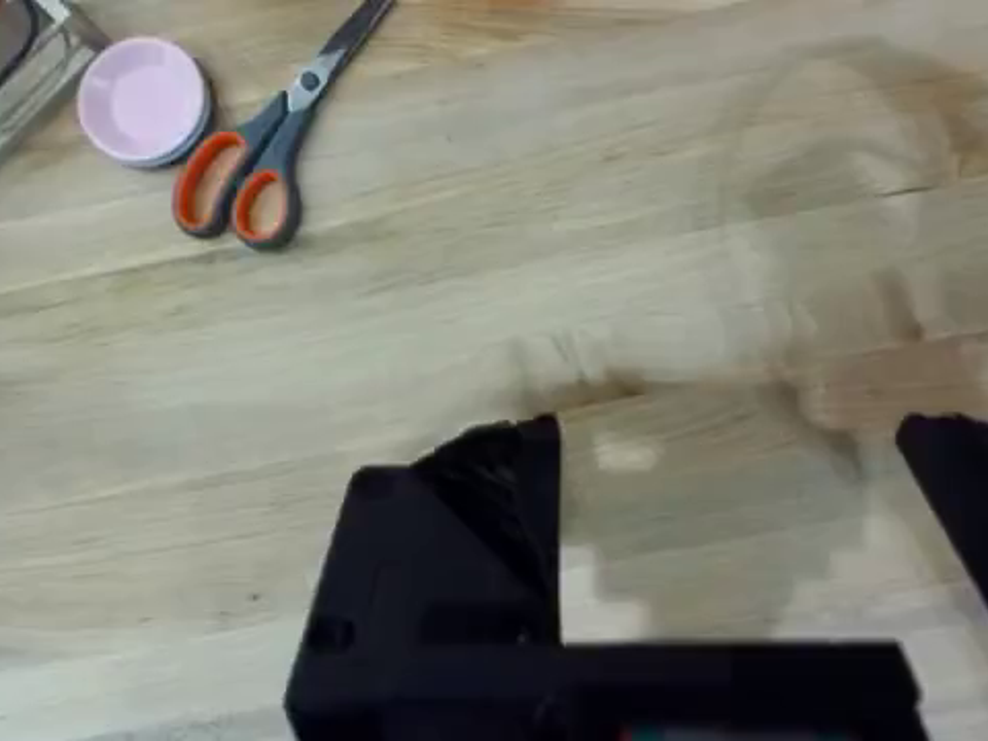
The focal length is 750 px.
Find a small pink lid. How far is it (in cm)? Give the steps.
Location: (140, 97)
Opposite edges: (77, 102), (213, 102)
Apparent size = 213 - 77 = 136 px
Actual size ≈ 8.4 cm
Distance from the camera = focal length · actual size / apparent size = 750 · 8.4 / 136 = 46.3 cm
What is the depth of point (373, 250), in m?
0.460
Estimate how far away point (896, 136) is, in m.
0.450
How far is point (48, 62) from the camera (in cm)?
47.0
